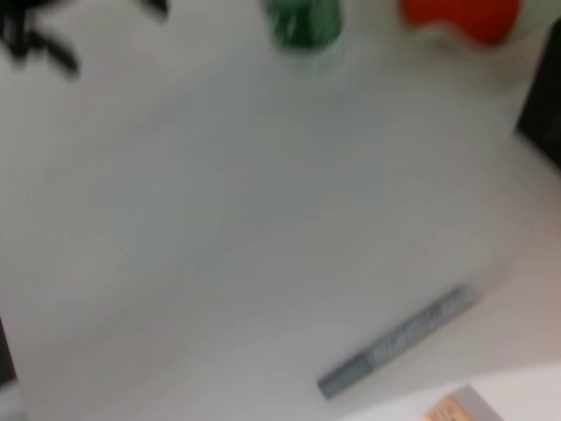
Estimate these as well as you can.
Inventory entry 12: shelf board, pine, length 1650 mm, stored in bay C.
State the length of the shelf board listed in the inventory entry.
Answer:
The shelf board is listed as 1650 mm long.
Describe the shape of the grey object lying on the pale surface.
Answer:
It is long, thin and straight, like a pen or marker.
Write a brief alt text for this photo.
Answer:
Blurry view of assorted objects on a white surface
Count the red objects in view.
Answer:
Just one
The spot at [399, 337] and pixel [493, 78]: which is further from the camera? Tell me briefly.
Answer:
Pixel [493, 78] is further away.
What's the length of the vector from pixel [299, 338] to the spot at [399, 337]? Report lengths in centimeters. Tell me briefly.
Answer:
~5.9 centimeters
